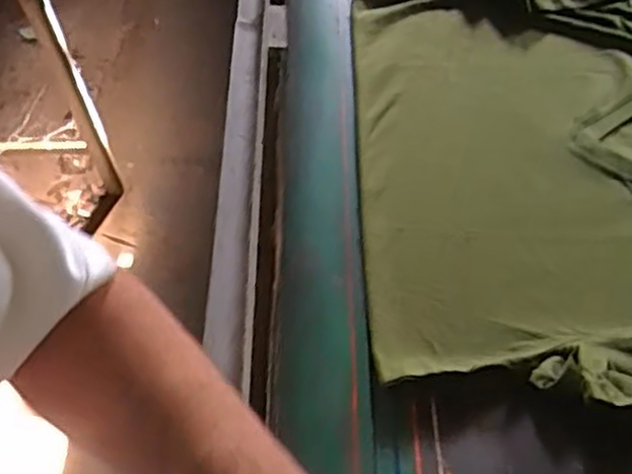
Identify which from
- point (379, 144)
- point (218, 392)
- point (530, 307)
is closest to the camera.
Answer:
point (218, 392)

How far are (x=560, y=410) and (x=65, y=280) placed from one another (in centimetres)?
39.8

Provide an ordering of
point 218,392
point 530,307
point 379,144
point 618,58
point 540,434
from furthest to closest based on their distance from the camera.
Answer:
point 618,58, point 379,144, point 530,307, point 540,434, point 218,392

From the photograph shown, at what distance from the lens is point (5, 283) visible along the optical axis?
1.163 ft

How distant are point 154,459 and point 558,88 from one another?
0.608 metres

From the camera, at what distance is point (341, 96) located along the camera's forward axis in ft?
2.687

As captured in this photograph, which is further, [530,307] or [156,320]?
[530,307]

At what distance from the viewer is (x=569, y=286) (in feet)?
2.158

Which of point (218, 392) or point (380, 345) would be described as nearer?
point (218, 392)

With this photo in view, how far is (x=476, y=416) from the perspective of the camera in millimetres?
581

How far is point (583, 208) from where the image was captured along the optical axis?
706 millimetres

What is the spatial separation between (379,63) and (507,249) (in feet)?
0.897

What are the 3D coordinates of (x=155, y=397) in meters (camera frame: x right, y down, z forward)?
(-0.081, 0.081, 0.385)

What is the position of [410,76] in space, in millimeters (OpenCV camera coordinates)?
(105, -179, 809)

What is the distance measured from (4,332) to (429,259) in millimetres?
399

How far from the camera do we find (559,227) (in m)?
0.692

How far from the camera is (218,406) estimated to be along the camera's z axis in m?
0.394

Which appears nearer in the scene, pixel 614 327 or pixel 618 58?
pixel 614 327

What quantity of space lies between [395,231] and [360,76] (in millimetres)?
220

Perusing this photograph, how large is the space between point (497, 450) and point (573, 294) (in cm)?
16.6

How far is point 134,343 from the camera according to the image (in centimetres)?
39.1

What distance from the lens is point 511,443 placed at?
0.574 m

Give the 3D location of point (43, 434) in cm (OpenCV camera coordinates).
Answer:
(-52.9, 38.3, 149.6)
